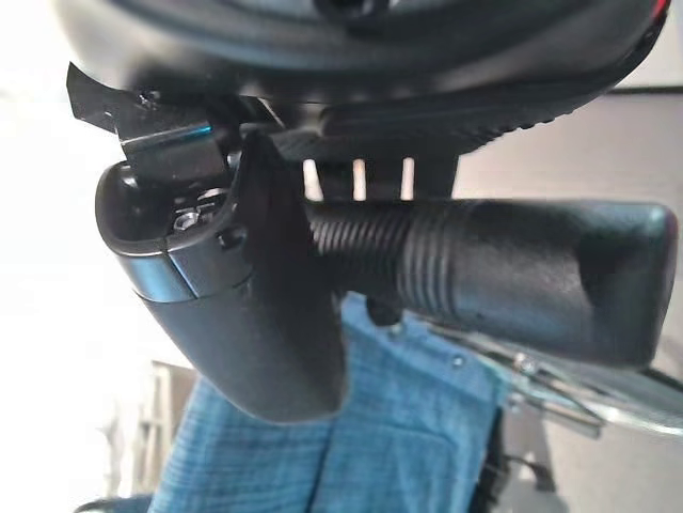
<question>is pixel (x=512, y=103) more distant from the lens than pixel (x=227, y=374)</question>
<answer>no</answer>
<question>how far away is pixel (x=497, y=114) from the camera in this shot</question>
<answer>It's about 5.5 cm away.</answer>
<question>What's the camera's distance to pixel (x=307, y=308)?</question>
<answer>Roughly 7.3 cm.</answer>
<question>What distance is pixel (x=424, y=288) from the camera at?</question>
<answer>Pixel (x=424, y=288) sits about 7.3 cm away.</answer>
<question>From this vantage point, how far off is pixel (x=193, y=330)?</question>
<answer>Maybe 6.4 cm.</answer>
